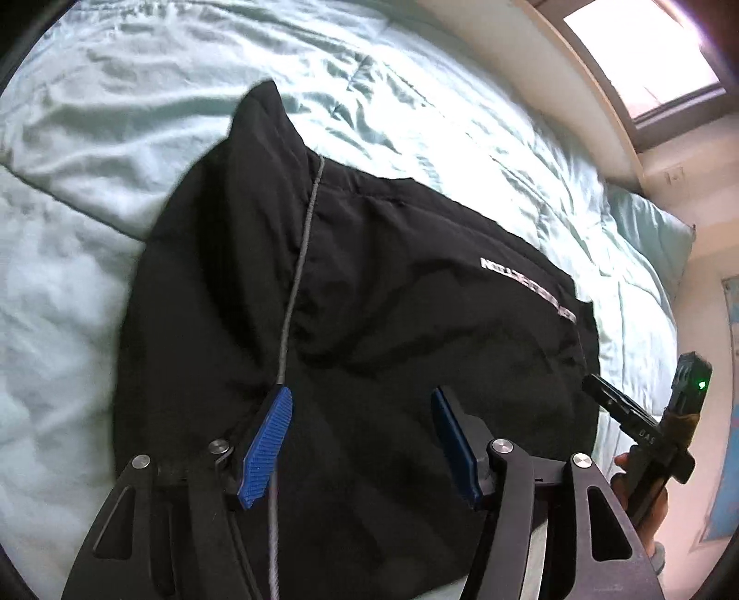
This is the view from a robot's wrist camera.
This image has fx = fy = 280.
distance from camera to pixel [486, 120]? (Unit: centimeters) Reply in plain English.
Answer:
The range from the camera to pixel [486, 120] is 35.5 cm.
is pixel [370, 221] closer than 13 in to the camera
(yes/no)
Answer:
Yes
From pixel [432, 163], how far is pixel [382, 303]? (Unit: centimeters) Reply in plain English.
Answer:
As the crow flies, pixel [432, 163] to pixel [382, 303] is 20.4 cm.
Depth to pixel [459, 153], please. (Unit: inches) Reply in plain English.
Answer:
The camera is separated from pixel [459, 153] by 11.8 in.
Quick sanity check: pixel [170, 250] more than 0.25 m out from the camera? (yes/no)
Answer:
No
